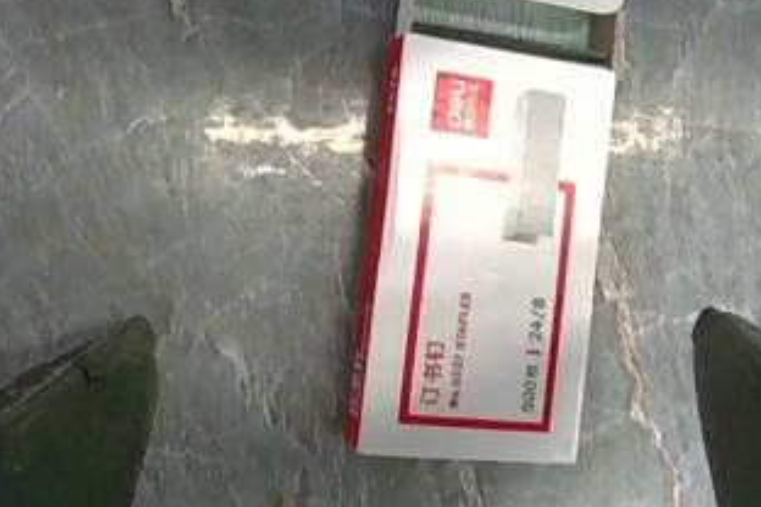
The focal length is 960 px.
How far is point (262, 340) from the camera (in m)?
0.16
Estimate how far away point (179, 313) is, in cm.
15.5
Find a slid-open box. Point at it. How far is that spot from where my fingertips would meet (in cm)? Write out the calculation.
Where the fingertips would meet: at (419, 344), depth ≈ 14.9 cm
Slid-open box: at (498, 96), depth ≈ 16.1 cm
Forward = object depth - fingertip depth = 16.1 - 14.9 = 1.2 cm
Right of the fingertips ≈ 1.3 cm
Down from the fingertips ≈ -4.0 cm
Distance = √(forward² + right² + down²) = √(1.2² + 1.3² + (-4.0)²) = 4.4 cm
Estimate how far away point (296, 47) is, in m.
0.16
